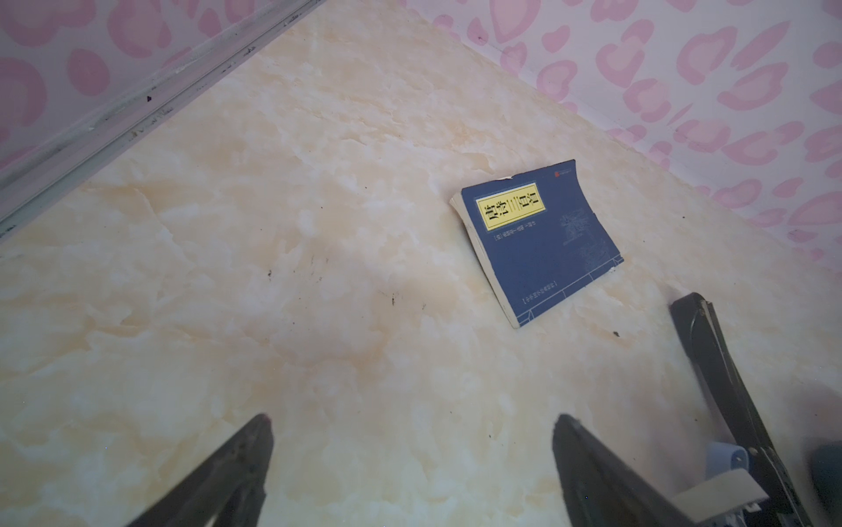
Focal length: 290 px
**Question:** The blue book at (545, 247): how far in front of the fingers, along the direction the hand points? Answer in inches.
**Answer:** 8.4in in the pointing direction.

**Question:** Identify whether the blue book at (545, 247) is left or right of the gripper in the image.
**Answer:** Right, as far as I can tell.

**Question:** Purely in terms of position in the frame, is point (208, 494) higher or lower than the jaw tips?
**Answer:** In the frame, point (208, 494) appears lower than the jaw tips.

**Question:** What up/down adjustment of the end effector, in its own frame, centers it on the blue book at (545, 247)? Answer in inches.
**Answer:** Move the gripper 1.4in down.

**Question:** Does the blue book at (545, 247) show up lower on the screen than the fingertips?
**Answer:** No.

